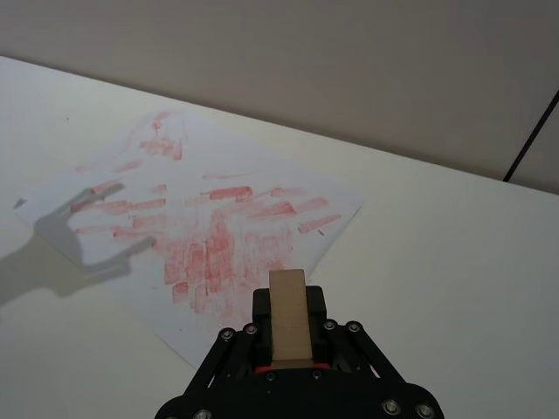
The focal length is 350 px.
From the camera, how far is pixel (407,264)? 28.0 centimetres
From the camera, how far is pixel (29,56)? 53.5 centimetres
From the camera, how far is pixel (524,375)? 22.2 centimetres
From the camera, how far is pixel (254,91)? 40.0 centimetres
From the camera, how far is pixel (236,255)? 29.5 centimetres
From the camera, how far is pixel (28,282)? 28.9 centimetres
